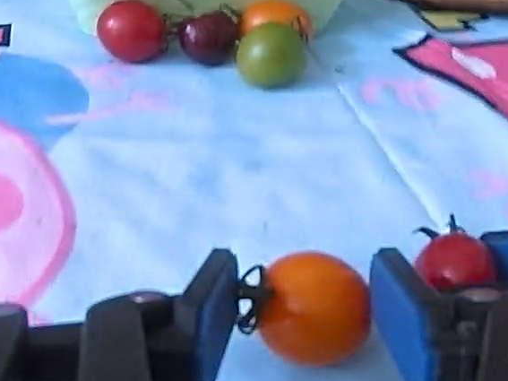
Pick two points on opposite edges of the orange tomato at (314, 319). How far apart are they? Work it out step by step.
True size ≈ 2.7 cm
Opposite edges: (309, 365), (323, 252)
Size in pixels = √((323 − 309)² + (365 − 252)²) = 114 px
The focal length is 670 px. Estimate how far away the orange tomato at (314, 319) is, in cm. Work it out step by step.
Depth = focal length × true size ÷ size in pixels = 670 × 2.7 ÷ 114 = 15.9 cm
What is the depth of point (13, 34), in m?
0.301
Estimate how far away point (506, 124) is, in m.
0.280
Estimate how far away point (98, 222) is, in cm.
19.6
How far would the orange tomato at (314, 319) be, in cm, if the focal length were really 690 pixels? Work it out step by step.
Depth = focal length × true size ÷ size in pixels = 690 × 2.7 ÷ 114 = 16.3 cm
